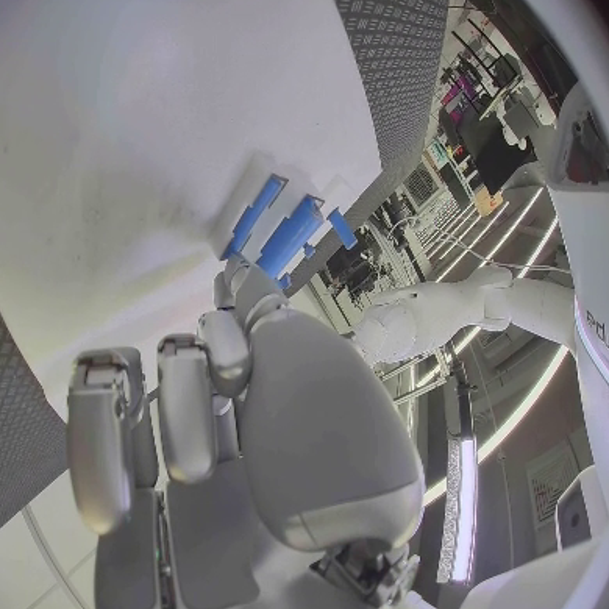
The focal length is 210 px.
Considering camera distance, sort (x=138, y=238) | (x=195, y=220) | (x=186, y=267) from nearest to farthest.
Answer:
(x=138, y=238)
(x=195, y=220)
(x=186, y=267)

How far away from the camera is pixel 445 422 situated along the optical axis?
1987 mm

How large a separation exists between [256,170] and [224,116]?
0.032m

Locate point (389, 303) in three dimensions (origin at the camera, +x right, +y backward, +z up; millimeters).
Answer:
(167, -401, 3)

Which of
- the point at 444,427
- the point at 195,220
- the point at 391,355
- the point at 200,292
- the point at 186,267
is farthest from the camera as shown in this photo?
the point at 444,427

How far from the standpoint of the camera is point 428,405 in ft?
7.456

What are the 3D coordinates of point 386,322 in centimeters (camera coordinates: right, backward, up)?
(15.1, -37.5, -2.4)

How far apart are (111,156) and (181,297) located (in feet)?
0.378

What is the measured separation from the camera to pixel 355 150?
17.6 centimetres

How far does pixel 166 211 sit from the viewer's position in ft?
0.251

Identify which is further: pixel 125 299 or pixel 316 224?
pixel 316 224

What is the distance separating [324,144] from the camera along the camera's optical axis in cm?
13.1

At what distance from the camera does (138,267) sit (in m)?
0.084

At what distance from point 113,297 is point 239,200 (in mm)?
80

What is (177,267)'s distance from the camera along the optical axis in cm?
11.4

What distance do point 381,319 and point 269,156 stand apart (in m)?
0.332

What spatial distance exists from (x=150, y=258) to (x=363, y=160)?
0.212 meters

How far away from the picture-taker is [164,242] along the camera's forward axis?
0.089 meters

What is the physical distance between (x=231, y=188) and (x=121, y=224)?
2.25 inches

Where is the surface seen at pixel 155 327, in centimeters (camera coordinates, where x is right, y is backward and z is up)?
(-11.9, -14.1, -1.3)

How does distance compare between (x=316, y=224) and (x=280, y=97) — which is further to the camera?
(x=316, y=224)

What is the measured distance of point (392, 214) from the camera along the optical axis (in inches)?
30.47

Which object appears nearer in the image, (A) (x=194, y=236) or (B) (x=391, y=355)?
(A) (x=194, y=236)
